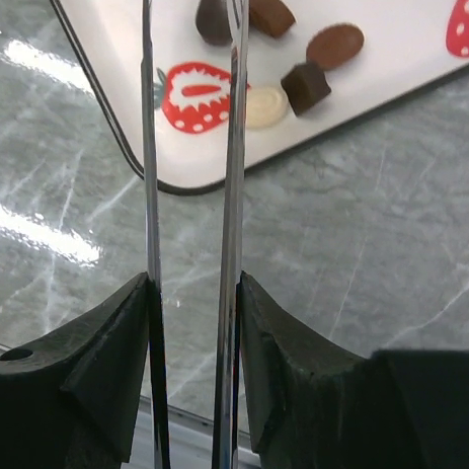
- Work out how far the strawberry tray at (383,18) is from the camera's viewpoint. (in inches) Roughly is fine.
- 10 in
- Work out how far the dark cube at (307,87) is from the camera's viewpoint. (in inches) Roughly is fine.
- 9 in
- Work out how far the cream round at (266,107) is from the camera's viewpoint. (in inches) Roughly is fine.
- 10 in
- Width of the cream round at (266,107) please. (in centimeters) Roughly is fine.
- 3 cm
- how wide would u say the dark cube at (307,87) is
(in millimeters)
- 27 mm
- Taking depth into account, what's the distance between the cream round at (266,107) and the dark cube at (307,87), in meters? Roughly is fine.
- 0.03 m
